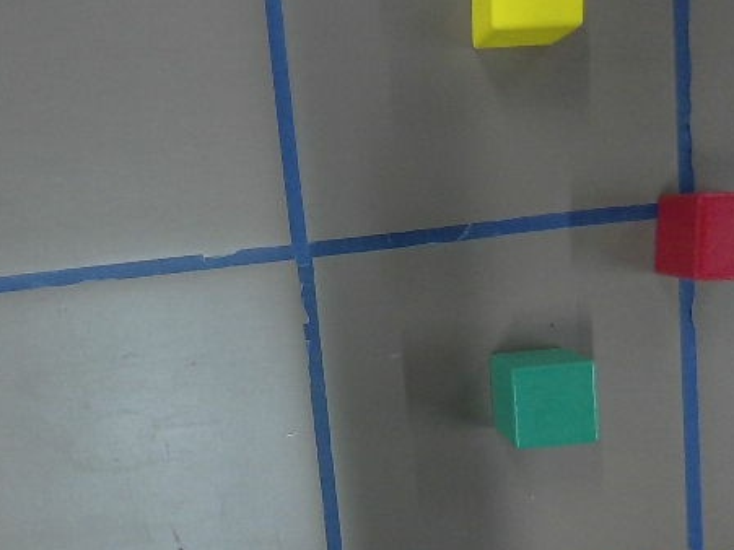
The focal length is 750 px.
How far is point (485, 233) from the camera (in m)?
0.474
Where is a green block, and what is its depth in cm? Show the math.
Position in the image: (544, 389)
Endpoints: (494, 401), (595, 394)
Span in pixels = √((595 − 494)² + (401 − 394)²) = 101 px
True span ≈ 5.9 cm
Distance = focal length × true span / span in pixels = 750 × 5.9 / 101 = 43.8 cm
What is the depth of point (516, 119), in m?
0.463
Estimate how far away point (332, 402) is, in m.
0.493
